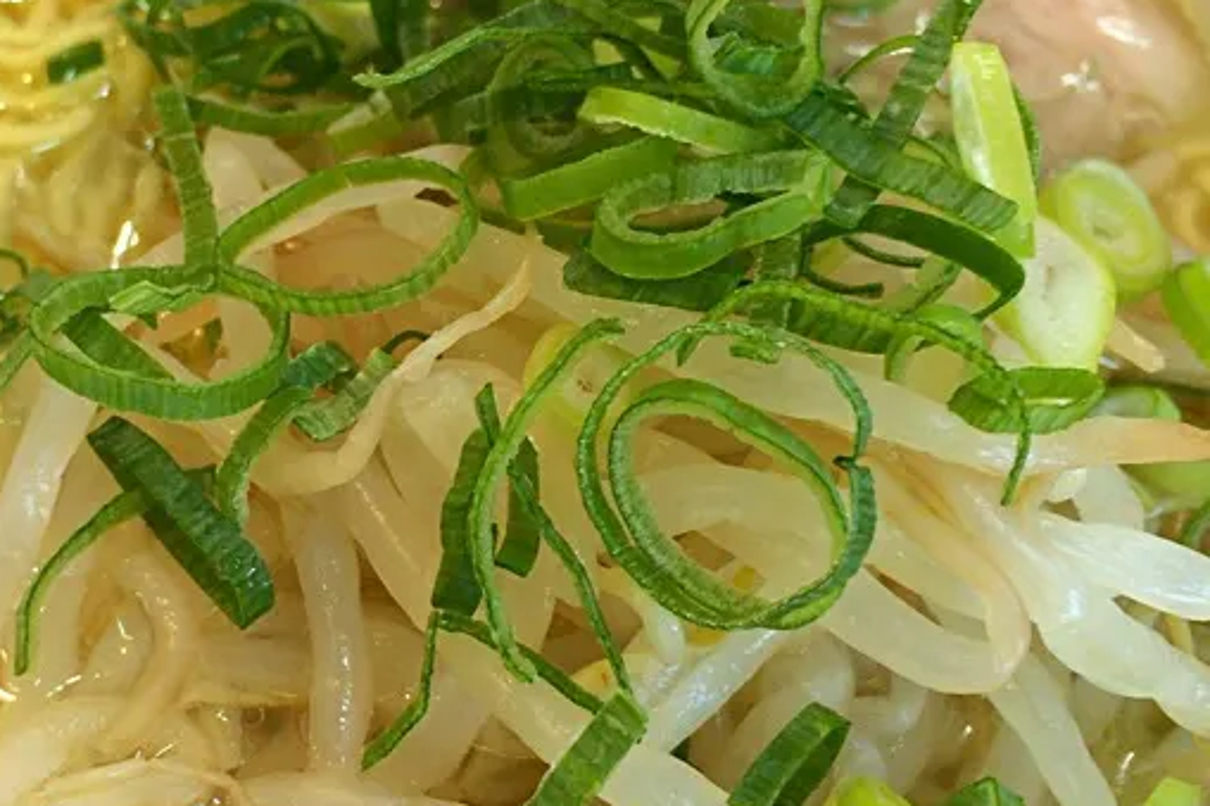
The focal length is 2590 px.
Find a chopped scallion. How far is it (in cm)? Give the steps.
Pixel: (992, 134)
Endpoints: (963, 39), (1025, 255)
Apparent size = sqrt((1025 - 963)^2 + (255 - 39)^2) = 225 px
True size: about 1.7 cm
Distance = focal length * true size / apparent size = 2590 * 1.7 / 225 = 19.6 cm
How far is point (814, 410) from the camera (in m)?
0.181
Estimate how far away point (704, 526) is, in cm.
18.2
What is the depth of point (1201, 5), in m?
0.259
